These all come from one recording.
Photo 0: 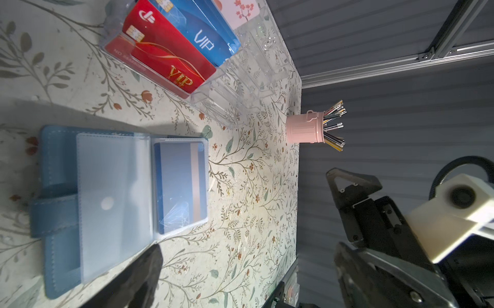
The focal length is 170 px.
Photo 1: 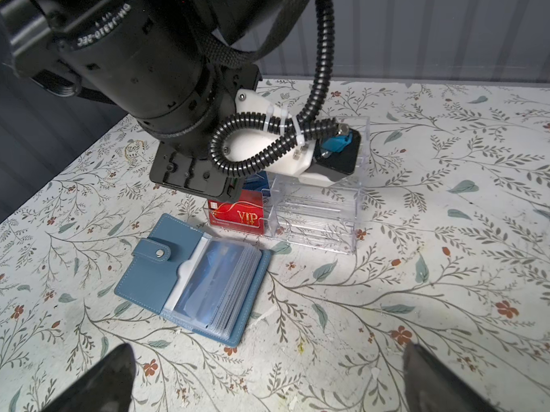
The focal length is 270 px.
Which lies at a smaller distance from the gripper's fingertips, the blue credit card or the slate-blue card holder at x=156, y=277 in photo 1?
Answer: the blue credit card
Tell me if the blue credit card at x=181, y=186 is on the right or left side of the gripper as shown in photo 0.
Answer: left
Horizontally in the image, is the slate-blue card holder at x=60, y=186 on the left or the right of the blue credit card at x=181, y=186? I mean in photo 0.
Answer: left
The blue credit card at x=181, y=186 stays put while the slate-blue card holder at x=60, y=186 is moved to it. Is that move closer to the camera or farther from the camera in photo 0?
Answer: farther
